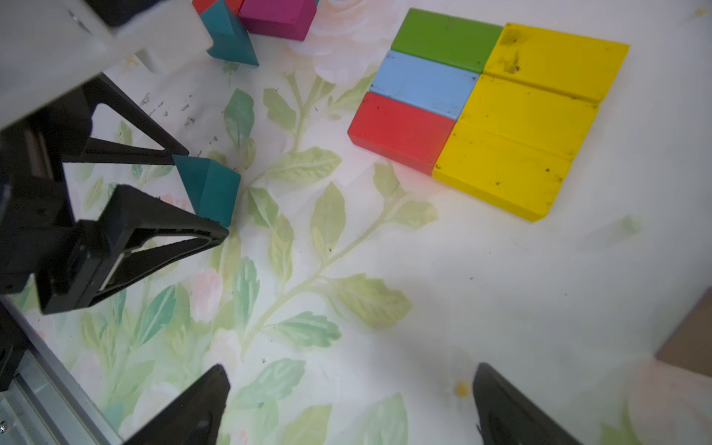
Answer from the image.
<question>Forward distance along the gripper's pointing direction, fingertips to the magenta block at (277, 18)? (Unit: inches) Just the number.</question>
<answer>7.4</answer>
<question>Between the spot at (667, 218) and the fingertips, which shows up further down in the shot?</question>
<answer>the fingertips</answer>
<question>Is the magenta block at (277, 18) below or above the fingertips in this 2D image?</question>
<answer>above</answer>
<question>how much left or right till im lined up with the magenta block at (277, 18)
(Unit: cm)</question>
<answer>5.9 left</answer>
